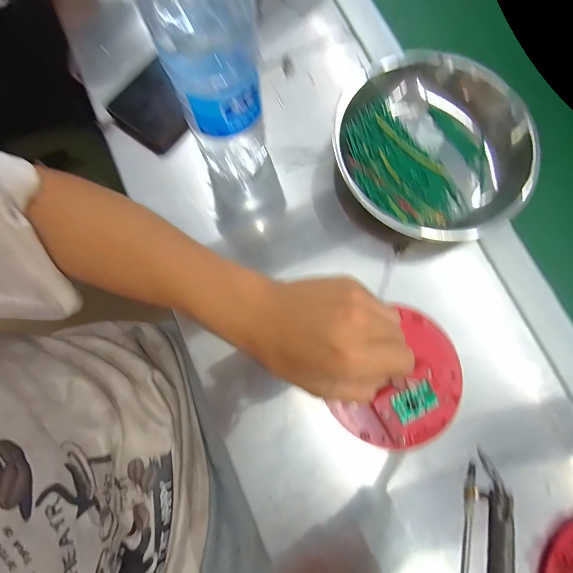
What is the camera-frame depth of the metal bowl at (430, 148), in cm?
29.8
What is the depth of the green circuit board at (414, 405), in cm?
24.2
